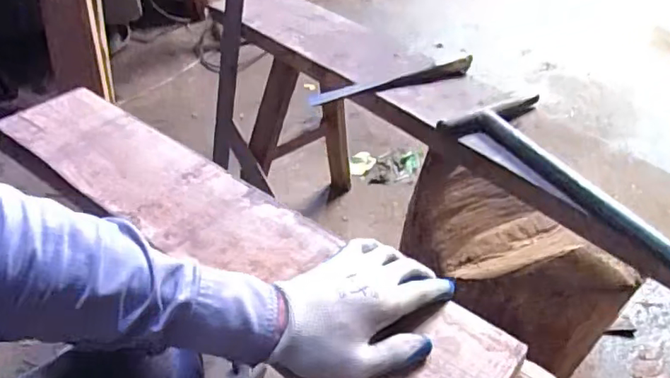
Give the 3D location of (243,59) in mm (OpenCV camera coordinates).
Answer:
(-276, -391, 1677)

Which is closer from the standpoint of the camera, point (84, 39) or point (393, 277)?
point (393, 277)

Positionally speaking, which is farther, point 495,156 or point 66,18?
point 66,18

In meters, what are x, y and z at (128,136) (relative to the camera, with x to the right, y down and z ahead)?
(-0.245, -0.063, 0.662)

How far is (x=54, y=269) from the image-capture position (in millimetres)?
346

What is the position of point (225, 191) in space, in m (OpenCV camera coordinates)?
(-0.115, 0.003, 0.588)

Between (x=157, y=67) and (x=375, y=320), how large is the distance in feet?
4.669

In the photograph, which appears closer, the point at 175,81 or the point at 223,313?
the point at 223,313

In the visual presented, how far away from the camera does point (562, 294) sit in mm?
709

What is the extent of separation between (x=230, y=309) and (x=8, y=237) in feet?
0.484

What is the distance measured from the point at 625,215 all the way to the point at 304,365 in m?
0.383

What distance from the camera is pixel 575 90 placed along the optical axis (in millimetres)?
1691

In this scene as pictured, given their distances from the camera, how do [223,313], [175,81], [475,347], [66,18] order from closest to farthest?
1. [223,313]
2. [475,347]
3. [66,18]
4. [175,81]

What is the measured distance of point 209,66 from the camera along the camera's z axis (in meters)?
1.716

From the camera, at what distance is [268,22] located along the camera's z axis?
3.211ft

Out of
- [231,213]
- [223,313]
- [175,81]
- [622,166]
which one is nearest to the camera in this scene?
[223,313]

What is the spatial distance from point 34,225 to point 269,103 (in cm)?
70.2

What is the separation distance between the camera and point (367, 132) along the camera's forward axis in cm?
154.4

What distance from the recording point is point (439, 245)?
82.9 cm

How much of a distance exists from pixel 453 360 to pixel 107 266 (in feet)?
0.892

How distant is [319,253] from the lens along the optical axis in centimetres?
52.2

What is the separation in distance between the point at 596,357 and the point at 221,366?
0.689 metres

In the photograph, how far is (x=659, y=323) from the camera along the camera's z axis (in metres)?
1.084
